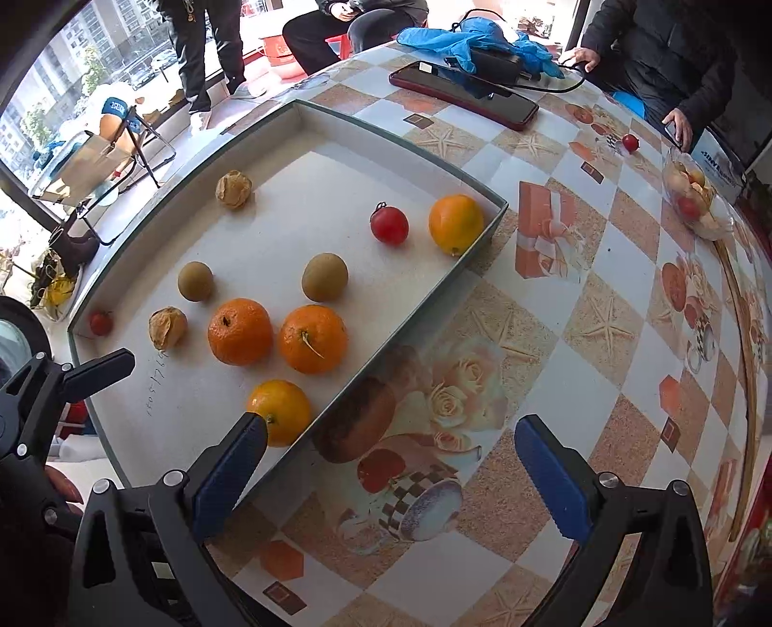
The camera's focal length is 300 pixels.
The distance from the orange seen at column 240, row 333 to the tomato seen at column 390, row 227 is 10.3 cm.
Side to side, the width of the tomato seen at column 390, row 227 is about 2.5 cm.
